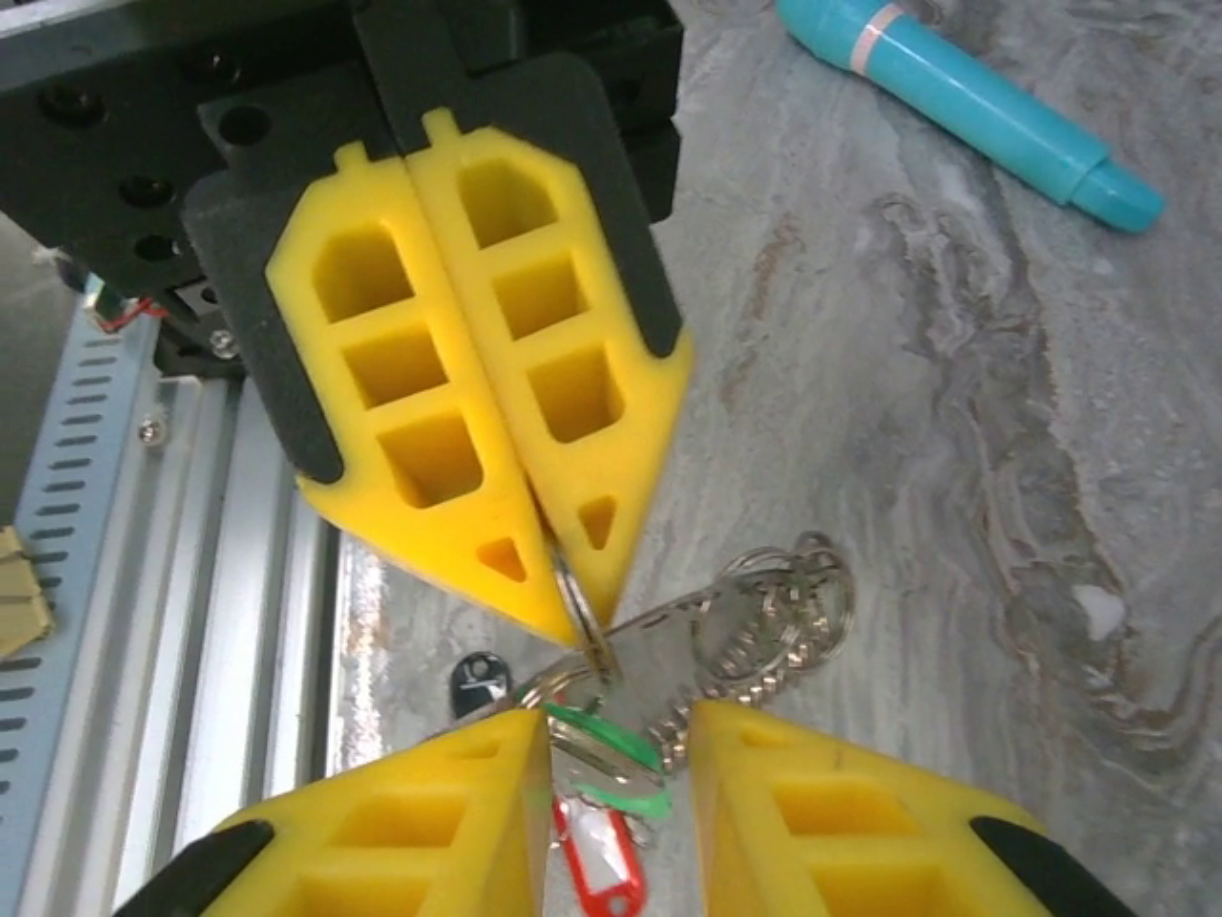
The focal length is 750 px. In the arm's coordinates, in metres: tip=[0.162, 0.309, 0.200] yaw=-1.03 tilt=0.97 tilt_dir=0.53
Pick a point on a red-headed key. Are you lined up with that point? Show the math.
Red-headed key: at (602, 860)
Spot straight below the gripper: (615, 834)
Error right in the image ≈ -0.004 m
Error up in the image ≈ -0.007 m
Image right, in the arm's axes = (cos(yaw), sin(yaw)) = (cos(-1.03), sin(-1.03)) = (0.515, -0.857)
Image up, in the arm's axes = (-sin(yaw), cos(yaw)) = (0.857, 0.515)
Move = error right * image right + error up * image up = -0.004 * (0.515, -0.857) + (-0.007) * (0.857, 0.515) = (-0.008, 0.000) m
Goal = tip + move = (0.162, 0.309) + (-0.008, 0.000) = (0.154, 0.309) m
Distance to move = sqrt((-0.008)^2 + 0.000^2) = 0.008 m
Lined up (within 0.02 m)? 0.008 < 0.02, so yes
